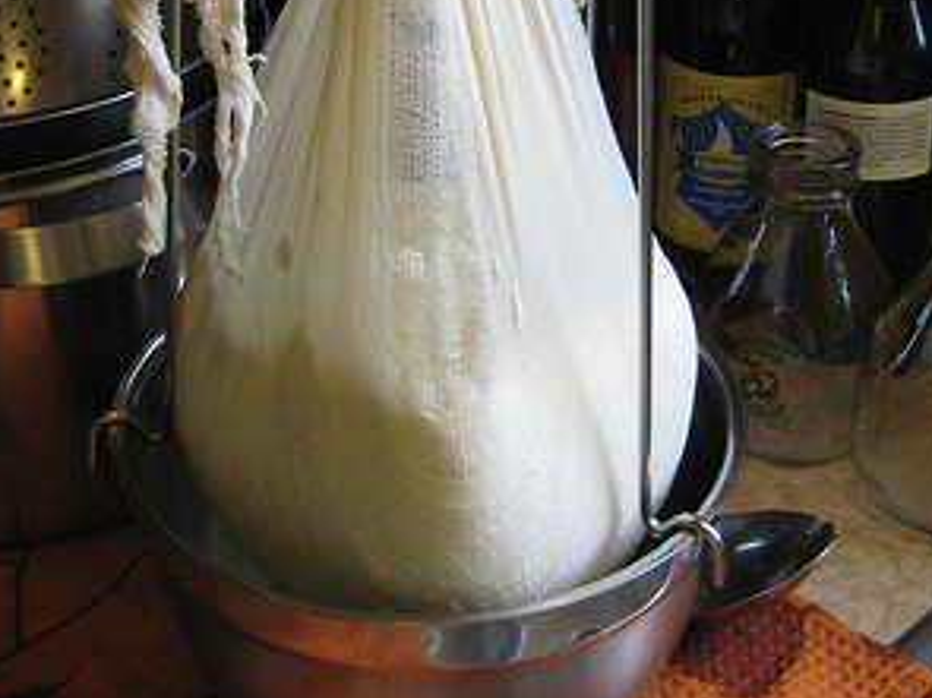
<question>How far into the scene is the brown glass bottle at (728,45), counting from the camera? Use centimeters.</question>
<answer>The depth is 96.8 centimeters.</answer>
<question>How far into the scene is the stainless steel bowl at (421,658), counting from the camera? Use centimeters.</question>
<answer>The depth is 64.2 centimeters.</answer>
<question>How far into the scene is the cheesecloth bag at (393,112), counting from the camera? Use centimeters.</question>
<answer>The depth is 63.4 centimeters.</answer>
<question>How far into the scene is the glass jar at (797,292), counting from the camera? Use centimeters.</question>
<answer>The depth is 90.6 centimeters.</answer>
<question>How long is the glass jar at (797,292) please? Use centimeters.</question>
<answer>Probably 14.3 centimeters.</answer>
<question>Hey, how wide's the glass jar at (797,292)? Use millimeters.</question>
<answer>I'd put it at 77 millimeters.</answer>
